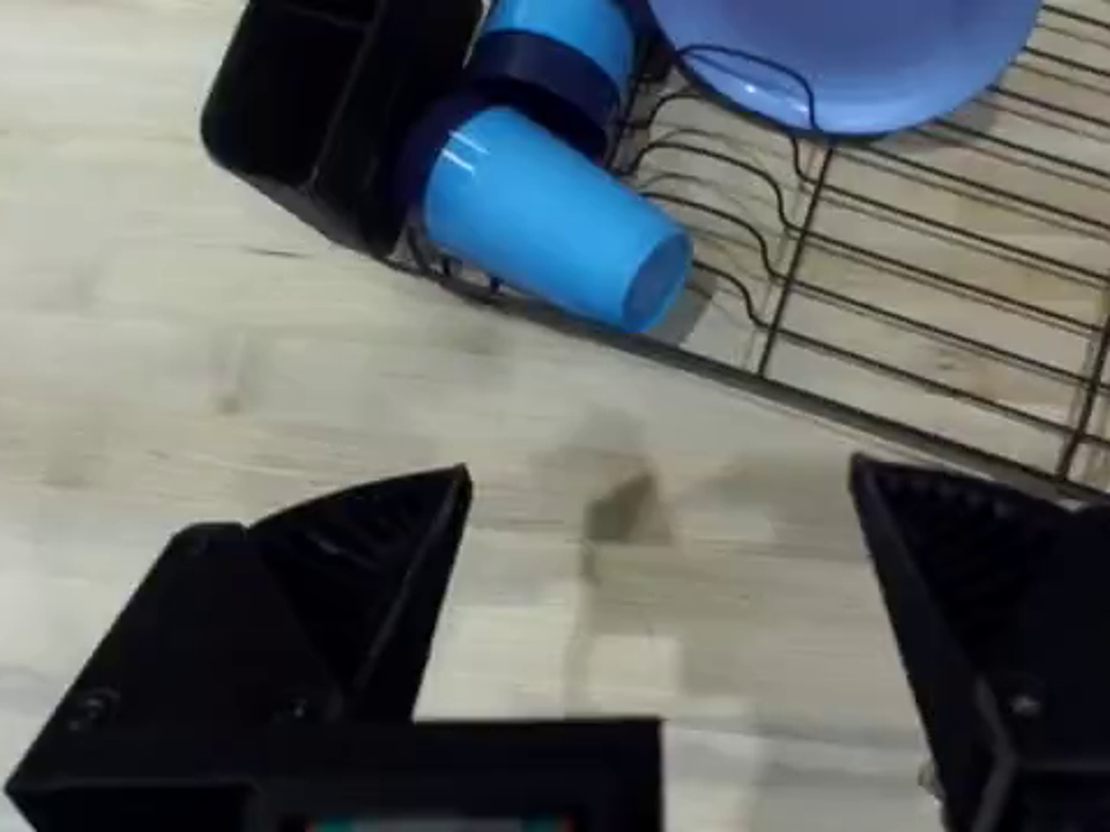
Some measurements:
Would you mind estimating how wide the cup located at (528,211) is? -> 6.3 centimeters or so.
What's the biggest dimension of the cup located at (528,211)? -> It measures roughly 12.8 centimeters.
